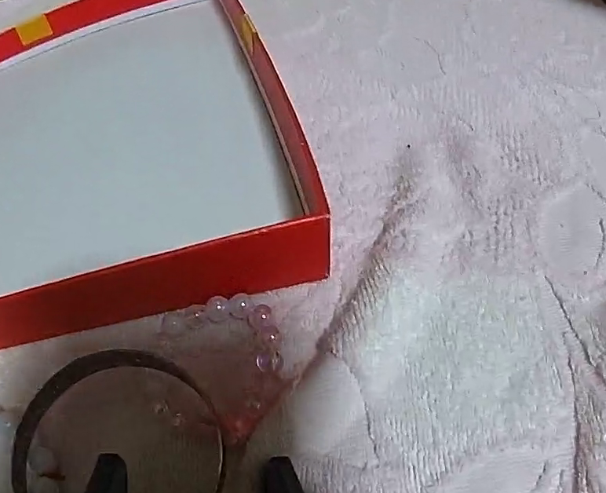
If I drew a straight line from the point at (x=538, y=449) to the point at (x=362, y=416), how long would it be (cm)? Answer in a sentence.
The Euclidean distance from the point at (x=538, y=449) to the point at (x=362, y=416) measures 5.5 centimetres.
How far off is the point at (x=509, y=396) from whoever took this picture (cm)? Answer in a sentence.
The point at (x=509, y=396) lies at roughly 13.1 centimetres from the camera.
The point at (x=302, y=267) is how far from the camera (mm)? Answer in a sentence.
The range from the camera to the point at (x=302, y=267) is 152 millimetres.
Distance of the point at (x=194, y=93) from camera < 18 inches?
yes
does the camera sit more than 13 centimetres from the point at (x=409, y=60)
yes
